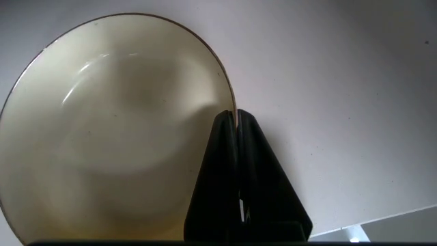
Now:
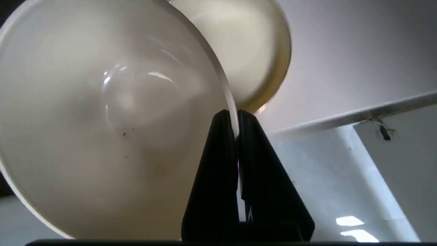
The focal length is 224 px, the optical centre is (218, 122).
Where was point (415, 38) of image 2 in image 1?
[421, 99]
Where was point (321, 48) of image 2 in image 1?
[291, 107]
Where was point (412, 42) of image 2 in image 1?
[418, 105]
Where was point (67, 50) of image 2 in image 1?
out of view
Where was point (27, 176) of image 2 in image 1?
out of view
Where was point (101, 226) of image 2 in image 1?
out of view
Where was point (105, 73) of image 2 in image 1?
out of view
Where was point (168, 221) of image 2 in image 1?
out of view
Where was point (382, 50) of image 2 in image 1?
[377, 115]
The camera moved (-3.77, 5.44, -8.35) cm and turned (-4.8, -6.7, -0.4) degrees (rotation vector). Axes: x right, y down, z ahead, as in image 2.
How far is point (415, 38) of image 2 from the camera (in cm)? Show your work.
In image 1: (421, 99)
Lens distortion: small
With the camera's turn undone = (421, 99) rotated by (4.8, 6.7, 0.4) degrees = (478, 77)
Shift in x = 478 − 415 = 63 px
Pixels from centre = 478 − 218 = 260 px
Depth = (focal length × move right − pixels from centre × move ahead) / shift = (224 × (-3.77) − 260 × (-8.35)) / 63 = (-844.48 − (-2171)) / 63 = 1326.52 / 63 = 21.1 cm
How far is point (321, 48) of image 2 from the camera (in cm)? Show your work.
In image 1: (291, 107)
Lens distortion: small
With the camera's turn undone = (291, 107) rotated by (4.8, 6.7, 0.4) degrees = (322, 87)
Shift in y = 87 − 48 = 39 px
Pixels from centre = 87 − 122 = -35 px
Depth = (focal length × move down − pixels from centre × move ahead) / shift = (224 × 5.44 − (-35) × (-8.35)) / 39 = (1218.56 − 292.25) / 39 = 926.31 / 39 = 23.8 cm
